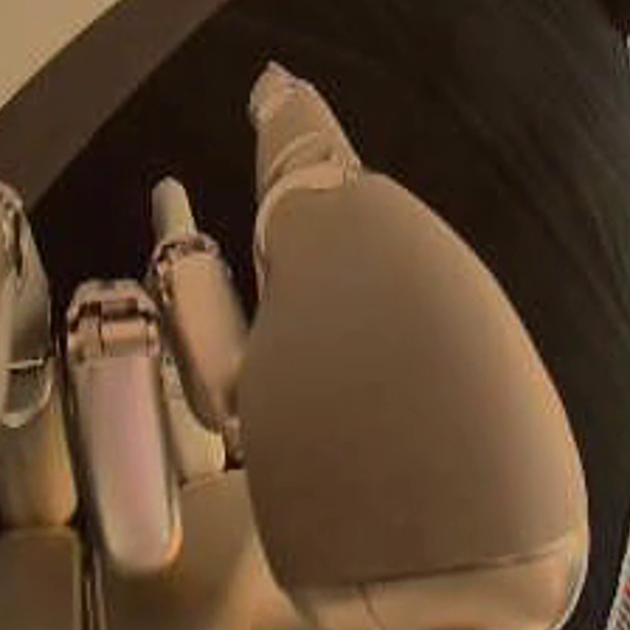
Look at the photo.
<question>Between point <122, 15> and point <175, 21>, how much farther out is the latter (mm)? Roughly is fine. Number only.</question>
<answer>76</answer>
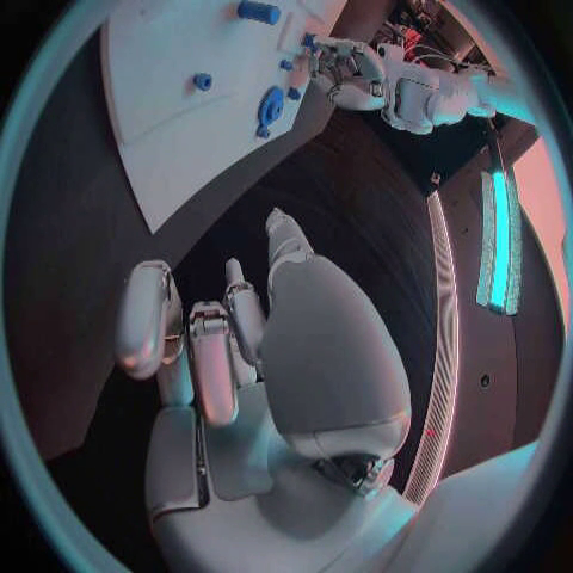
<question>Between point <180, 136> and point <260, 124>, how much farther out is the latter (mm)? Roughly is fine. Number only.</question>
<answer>110</answer>
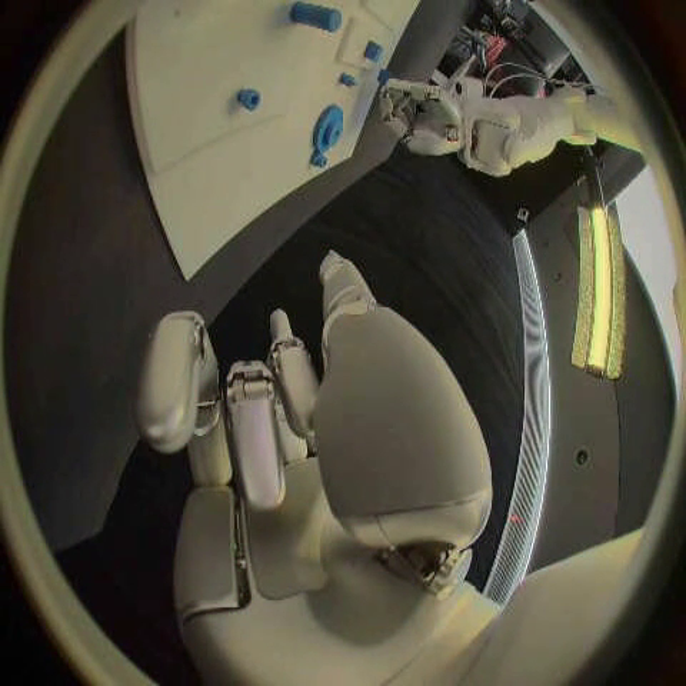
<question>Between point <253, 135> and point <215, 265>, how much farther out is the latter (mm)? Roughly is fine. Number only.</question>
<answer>79</answer>
